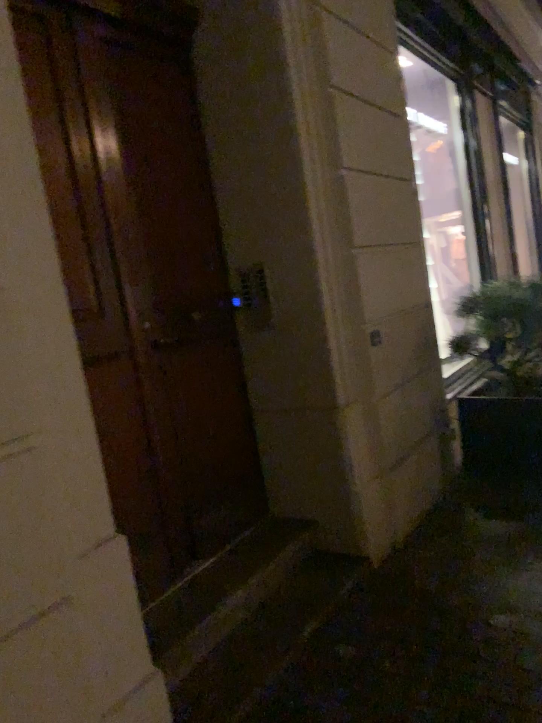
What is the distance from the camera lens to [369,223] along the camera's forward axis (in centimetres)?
308

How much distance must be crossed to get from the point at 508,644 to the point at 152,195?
225cm

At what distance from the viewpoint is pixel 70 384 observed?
5.05ft

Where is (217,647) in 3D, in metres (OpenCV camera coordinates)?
(-0.20, 1.11, 2.28)

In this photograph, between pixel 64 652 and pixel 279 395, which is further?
pixel 279 395

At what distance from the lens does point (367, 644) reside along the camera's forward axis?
2.24 metres

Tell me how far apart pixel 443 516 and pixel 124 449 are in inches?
73.7

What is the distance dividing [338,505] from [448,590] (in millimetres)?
625

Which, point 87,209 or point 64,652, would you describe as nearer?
point 64,652

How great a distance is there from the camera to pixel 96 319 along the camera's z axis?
2307 mm

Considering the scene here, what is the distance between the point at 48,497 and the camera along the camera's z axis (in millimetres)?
1394

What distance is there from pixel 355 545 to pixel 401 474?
47 centimetres

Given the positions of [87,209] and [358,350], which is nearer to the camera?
[87,209]

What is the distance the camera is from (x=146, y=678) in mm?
1667

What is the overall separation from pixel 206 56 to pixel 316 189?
33.8 inches

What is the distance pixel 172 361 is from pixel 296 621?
1.19 m

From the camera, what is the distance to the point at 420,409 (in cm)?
344

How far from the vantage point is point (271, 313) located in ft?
9.79

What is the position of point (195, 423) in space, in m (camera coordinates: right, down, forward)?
(-0.34, 0.32, 2.73)

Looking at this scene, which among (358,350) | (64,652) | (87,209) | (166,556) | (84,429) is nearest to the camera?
(64,652)

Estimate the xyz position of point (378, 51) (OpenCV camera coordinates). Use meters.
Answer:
(0.59, -1.64, 3.25)

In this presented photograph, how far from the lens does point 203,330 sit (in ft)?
9.32

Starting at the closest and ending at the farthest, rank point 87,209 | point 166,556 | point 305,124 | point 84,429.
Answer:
point 84,429
point 87,209
point 166,556
point 305,124
